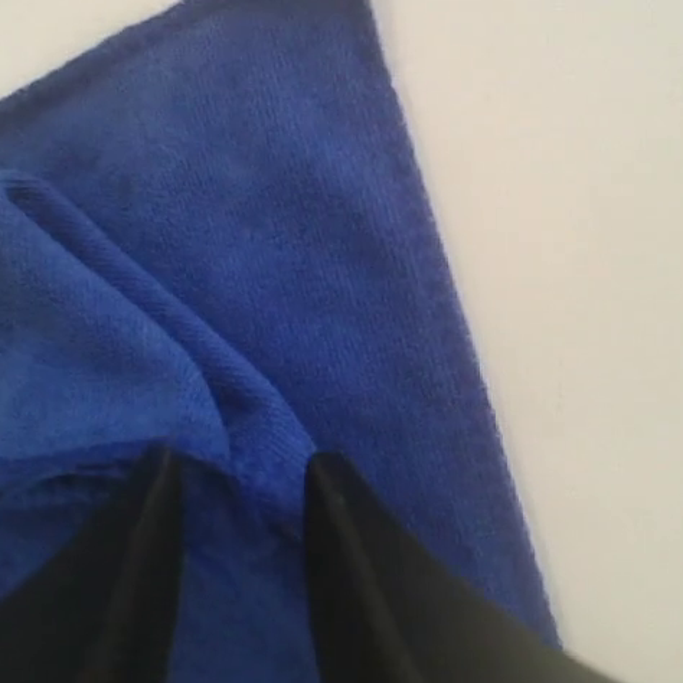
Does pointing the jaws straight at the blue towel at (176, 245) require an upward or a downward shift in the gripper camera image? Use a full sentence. In image space, the end effector points at the blue towel after moving up.
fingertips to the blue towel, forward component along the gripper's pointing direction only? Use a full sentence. The axial distance from the jaws to the blue towel is 0.04 m.
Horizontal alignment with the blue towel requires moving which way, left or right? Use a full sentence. Compared with the jaws, the blue towel is off to the left.
